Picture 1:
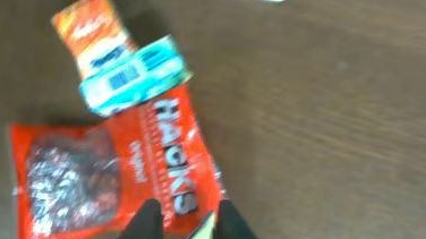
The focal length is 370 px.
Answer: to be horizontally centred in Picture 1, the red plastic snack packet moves right.
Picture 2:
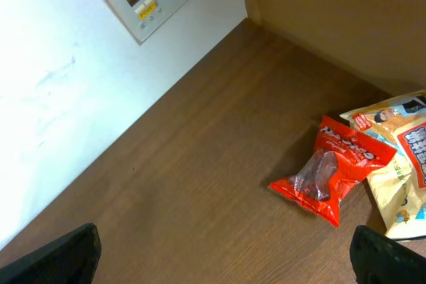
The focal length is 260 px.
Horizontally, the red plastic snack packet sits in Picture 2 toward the right.
